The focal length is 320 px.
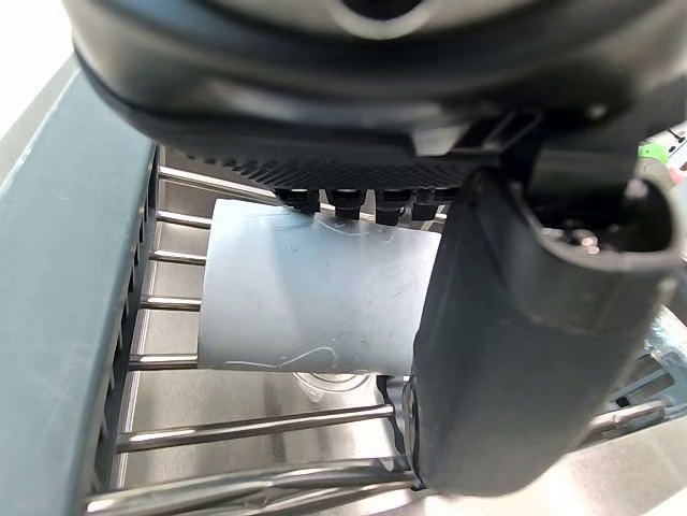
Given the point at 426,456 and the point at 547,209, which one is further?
the point at 426,456

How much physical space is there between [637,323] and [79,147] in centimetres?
20.1

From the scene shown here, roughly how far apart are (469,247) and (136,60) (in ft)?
0.187

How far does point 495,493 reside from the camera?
0.073m

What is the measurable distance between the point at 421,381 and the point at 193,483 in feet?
0.241

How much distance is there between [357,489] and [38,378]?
0.321ft

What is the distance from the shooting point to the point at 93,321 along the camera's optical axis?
99 millimetres

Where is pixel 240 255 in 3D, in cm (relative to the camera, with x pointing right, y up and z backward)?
(-4.2, 0.7, -11.2)

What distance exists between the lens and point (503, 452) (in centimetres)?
6.4

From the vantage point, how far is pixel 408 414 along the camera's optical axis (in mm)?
89

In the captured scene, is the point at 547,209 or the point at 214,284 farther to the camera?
the point at 214,284

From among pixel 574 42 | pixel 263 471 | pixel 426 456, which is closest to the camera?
pixel 574 42

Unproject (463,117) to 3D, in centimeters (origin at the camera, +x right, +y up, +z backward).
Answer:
(1.5, 2.3, -4.6)

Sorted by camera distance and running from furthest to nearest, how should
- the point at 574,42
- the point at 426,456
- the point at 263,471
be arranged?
1. the point at 263,471
2. the point at 426,456
3. the point at 574,42

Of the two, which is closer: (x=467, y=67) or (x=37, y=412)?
(x=467, y=67)

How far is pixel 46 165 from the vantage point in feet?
0.414

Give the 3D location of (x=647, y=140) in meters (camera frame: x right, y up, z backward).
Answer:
(0.039, 0.019, -0.043)

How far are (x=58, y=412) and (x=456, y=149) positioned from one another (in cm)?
11.2

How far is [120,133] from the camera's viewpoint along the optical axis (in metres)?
0.160

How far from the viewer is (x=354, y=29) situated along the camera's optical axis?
3.8 centimetres

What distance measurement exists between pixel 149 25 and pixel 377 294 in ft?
0.303

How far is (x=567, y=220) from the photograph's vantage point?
4.8 centimetres

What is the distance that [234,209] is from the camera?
4.61 inches
